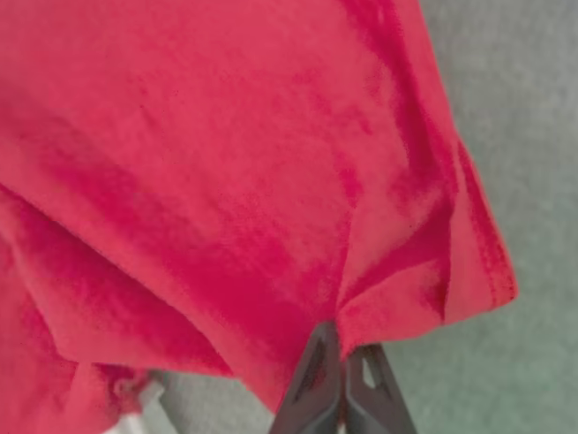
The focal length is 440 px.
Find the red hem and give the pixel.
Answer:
(384, 310)

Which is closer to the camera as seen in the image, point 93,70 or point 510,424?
point 510,424

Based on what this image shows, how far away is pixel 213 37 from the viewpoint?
128 millimetres

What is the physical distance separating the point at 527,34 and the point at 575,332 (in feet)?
0.277

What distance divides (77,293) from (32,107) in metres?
0.061

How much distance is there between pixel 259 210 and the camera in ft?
0.409

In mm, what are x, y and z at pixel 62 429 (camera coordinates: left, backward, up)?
(67, -130, -63)

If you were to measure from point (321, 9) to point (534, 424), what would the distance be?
131mm

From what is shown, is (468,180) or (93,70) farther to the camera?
(93,70)

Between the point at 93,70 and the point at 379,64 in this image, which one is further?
the point at 93,70

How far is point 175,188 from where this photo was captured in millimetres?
132

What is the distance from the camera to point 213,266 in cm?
12.4

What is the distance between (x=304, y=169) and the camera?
121 mm

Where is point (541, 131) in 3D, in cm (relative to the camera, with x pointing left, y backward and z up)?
(-7.0, -11.7, 2.4)

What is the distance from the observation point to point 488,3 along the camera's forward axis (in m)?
0.121

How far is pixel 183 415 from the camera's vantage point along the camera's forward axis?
149 mm

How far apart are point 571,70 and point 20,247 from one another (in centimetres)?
16.2

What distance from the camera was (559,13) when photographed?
117mm
